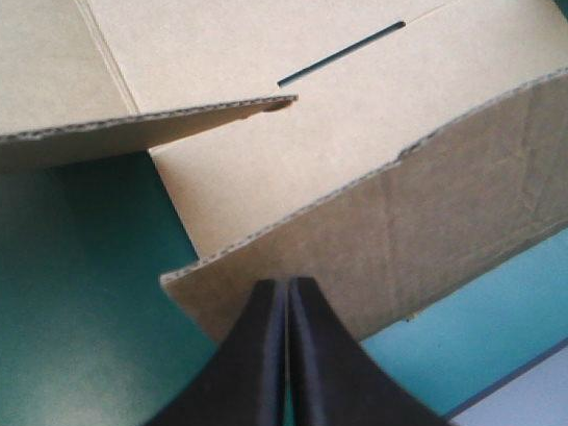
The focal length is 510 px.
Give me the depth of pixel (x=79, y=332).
about 0.199 metres
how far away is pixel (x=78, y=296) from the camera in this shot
about 0.201 metres
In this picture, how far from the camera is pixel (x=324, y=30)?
about 0.217 metres
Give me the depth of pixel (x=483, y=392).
about 0.190 metres
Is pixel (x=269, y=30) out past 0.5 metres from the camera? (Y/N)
N
